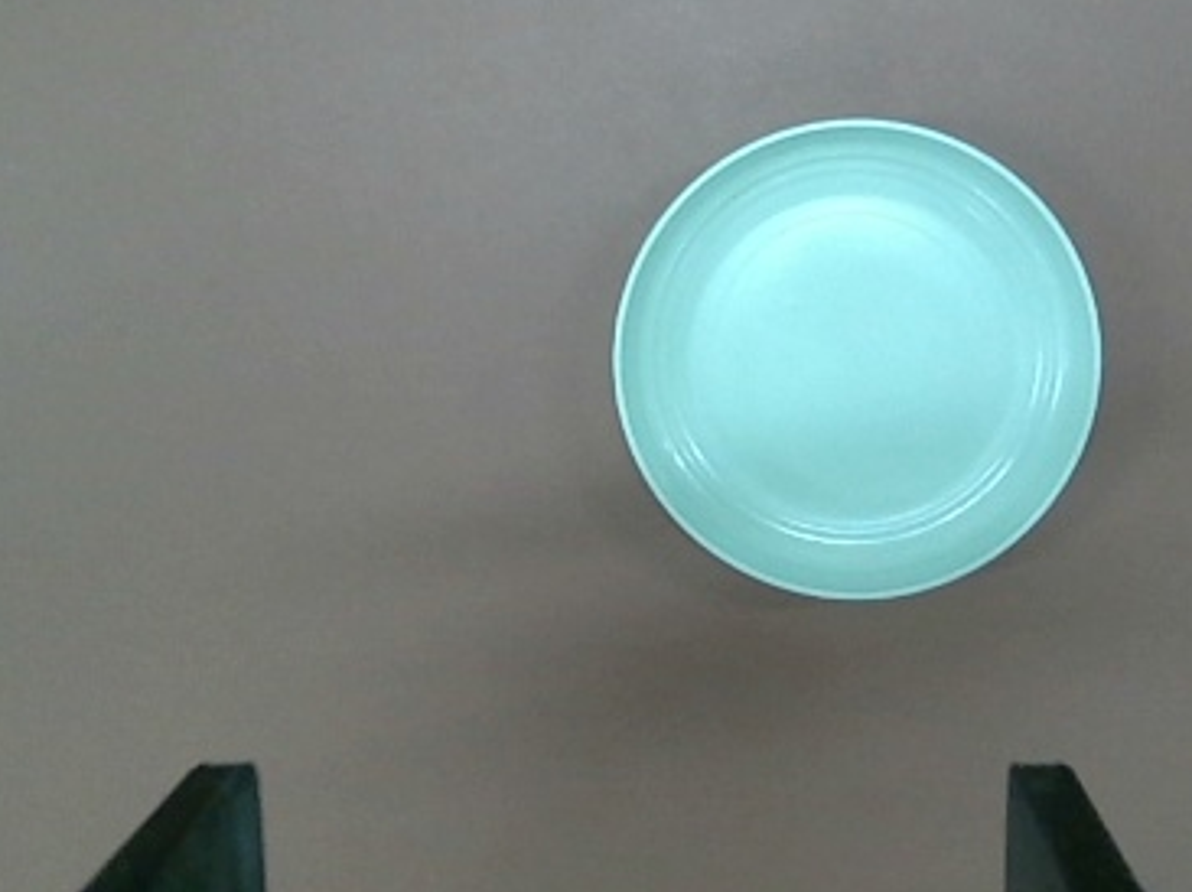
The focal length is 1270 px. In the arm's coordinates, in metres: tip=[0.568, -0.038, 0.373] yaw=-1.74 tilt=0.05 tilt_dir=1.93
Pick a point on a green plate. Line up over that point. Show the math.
Green plate: pixel (854, 340)
Where the gripper would land: (735, 359)
Error right in the picture ≈ 0.050 m
Error up in the picture ≈ 0.008 m
Picture right, in the arm's axes = (cos(yaw), sin(yaw)) = (cos(-1.74), sin(-1.74)) = (-0.168, -0.986)
Picture up, in the arm's axes = (-sin(yaw), cos(yaw)) = (0.986, -0.168)
Move = error right · picture right + error up · picture up = 0.050 · (-0.168, -0.986) + 0.008 · (0.986, -0.168) = (-0.001, -0.051) m
Target = tip + move = (0.568, -0.038) + (-0.001, -0.051) = (0.567, -0.089) m
Length of the move = √((-0.001)² + (-0.051)²) = 0.051 m
Lined up already (within 0.02 m)? 0.051 ≥ 0.02, so no
